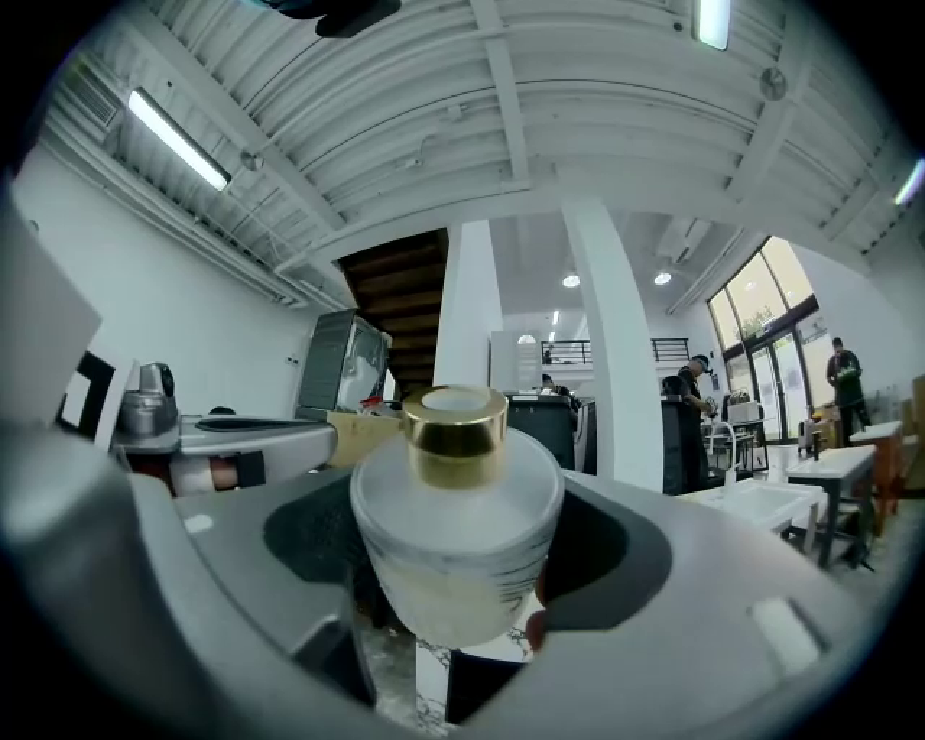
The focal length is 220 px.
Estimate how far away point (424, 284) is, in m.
2.22
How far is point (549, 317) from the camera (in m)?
6.00
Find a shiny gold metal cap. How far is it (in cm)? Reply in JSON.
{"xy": [454, 428], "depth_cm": 5.4}
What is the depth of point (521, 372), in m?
2.18
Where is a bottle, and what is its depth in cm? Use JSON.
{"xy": [457, 502], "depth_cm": 5.5}
